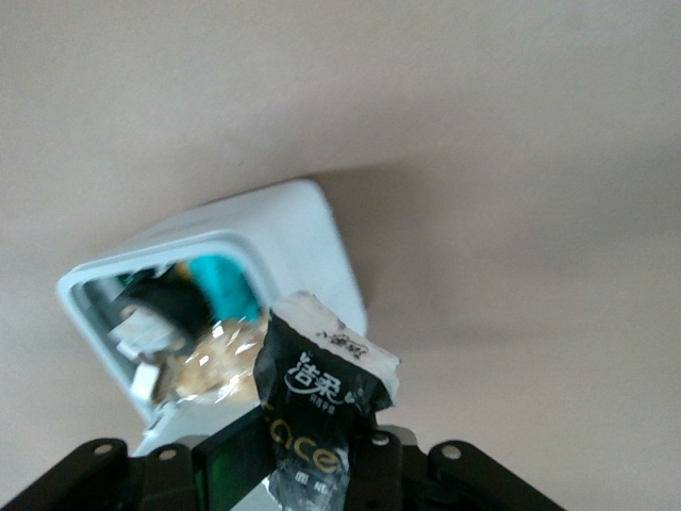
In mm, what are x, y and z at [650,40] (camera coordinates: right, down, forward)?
(162, -114, 215)

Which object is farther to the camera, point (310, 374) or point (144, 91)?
point (144, 91)

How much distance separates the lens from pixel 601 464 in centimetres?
34.7

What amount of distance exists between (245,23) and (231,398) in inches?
9.65

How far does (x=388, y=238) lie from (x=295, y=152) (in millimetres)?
95

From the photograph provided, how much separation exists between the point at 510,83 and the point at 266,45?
0.518 feet

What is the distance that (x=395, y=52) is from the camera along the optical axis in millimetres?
253

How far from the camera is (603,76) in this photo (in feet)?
0.746

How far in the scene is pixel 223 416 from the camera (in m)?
0.257

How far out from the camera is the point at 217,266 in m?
0.220

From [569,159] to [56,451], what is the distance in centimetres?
77.8

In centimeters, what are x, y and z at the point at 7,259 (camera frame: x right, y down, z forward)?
(-37.2, 0.2, 45.2)

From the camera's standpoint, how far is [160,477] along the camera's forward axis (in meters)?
0.101

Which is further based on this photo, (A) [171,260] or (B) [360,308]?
(B) [360,308]

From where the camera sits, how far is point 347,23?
253 millimetres

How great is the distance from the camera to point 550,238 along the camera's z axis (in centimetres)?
27.8

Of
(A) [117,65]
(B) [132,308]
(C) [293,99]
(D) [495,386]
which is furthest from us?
(D) [495,386]

